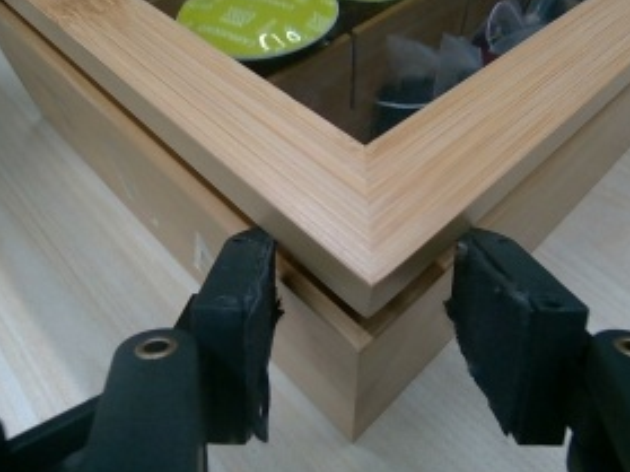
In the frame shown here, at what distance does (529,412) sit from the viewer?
73mm

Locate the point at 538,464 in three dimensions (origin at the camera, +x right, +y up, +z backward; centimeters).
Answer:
(7.0, -7.1, -15.2)

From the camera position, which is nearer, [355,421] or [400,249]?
[400,249]

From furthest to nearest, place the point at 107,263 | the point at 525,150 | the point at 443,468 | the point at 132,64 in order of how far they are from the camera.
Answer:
the point at 107,263
the point at 443,468
the point at 132,64
the point at 525,150

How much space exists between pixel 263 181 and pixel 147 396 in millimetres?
43

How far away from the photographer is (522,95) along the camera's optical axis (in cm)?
10.4

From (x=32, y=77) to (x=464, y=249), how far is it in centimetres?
20.5

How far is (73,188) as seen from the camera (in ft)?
0.751

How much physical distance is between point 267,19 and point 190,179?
0.069 m

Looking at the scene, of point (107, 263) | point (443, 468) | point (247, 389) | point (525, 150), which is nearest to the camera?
point (247, 389)

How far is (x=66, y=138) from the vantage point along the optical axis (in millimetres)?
240

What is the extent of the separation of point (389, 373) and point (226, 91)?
77 mm

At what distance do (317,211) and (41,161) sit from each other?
20.8 cm

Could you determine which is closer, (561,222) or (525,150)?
(525,150)

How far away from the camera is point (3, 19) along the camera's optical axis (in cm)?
18.4

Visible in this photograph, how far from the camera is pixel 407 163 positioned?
91 mm

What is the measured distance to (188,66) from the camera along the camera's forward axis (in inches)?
4.48

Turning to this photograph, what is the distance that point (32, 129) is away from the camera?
0.254m

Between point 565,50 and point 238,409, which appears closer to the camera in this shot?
point 238,409

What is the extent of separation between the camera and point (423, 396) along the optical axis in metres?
0.166

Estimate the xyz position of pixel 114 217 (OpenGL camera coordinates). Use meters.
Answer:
(-0.089, 0.008, -0.218)

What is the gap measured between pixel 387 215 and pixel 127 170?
12.2 cm

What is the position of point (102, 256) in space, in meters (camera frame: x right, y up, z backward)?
(-0.088, -0.008, -0.205)
